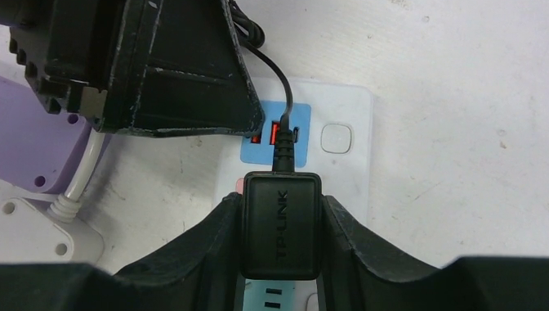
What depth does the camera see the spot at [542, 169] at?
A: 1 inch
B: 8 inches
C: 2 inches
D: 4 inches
B
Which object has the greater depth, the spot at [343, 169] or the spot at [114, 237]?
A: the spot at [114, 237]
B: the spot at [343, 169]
A
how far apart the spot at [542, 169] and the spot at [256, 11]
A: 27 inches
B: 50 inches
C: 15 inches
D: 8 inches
D
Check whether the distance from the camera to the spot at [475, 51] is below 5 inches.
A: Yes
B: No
B
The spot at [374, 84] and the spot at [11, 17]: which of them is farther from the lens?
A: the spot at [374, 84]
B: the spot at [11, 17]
A
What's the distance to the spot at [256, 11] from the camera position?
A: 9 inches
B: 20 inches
A
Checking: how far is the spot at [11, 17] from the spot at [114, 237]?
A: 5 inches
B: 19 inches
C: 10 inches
A
